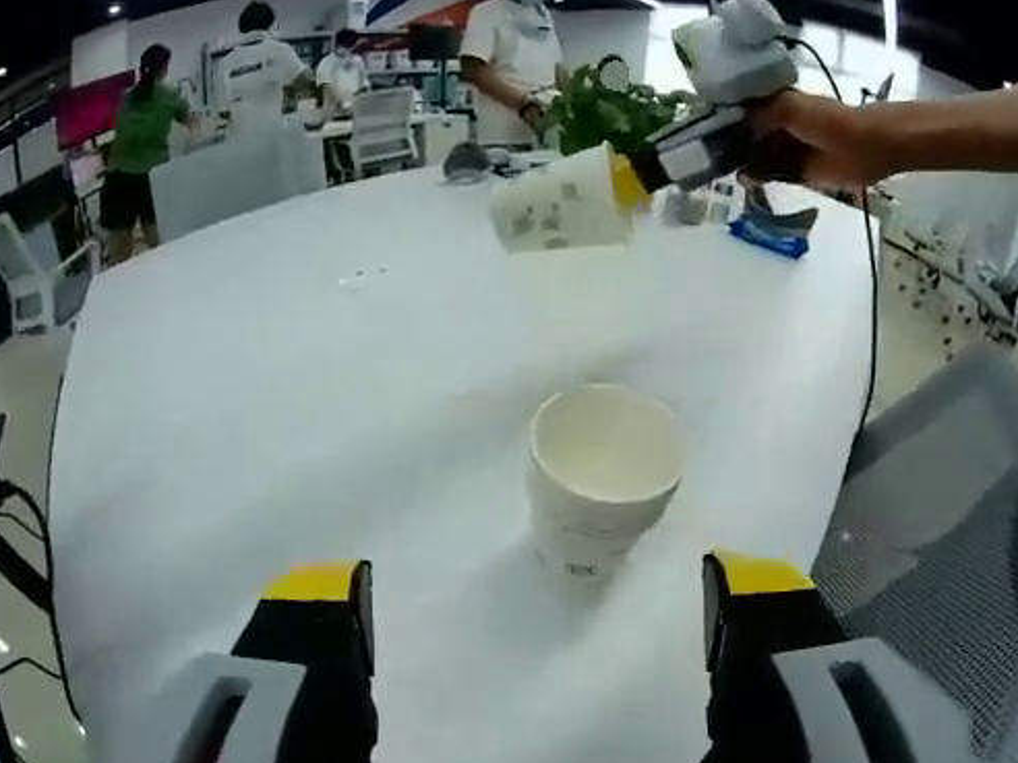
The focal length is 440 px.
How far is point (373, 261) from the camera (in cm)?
60.2
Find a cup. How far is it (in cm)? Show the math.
Position in the image: (607, 443)
Edges: (528, 482), (679, 482)
Apparent span = 679 - 528 = 151 px
True span ~ 6.8 cm
Distance from the camera = focal length * true span / apparent span = 440 * 6.8 / 151 = 19.8 cm
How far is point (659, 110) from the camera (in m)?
0.711
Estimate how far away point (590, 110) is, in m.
0.736
